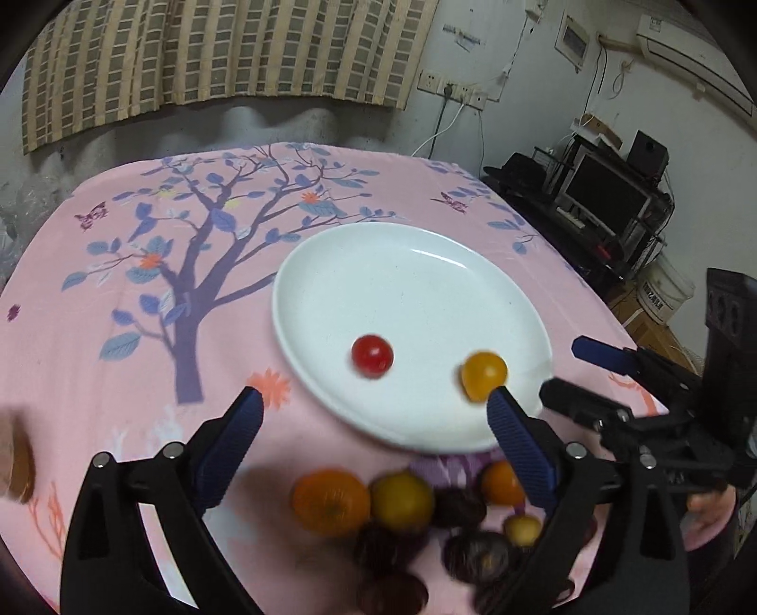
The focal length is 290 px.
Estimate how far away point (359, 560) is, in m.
0.114
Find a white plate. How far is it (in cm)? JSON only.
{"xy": [412, 265], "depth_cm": 32.0}
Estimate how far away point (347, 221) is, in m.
0.365
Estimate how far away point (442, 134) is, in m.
1.018
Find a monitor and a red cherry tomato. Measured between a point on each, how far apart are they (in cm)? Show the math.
Monitor: pixel (606, 194), depth ≈ 98.6 cm
Red cherry tomato: pixel (373, 356), depth ≈ 19.6 cm
Gap across the image ≈ 126.9 cm
Depth gap = 98.6 - 19.6 = 79.0 cm
Total distance = sqrt(gap across the image^2 + depth gap^2) = sqrt(126.9^2 + 79.0^2) = 149.5 cm
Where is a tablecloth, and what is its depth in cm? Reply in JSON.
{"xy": [142, 331], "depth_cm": 18.8}
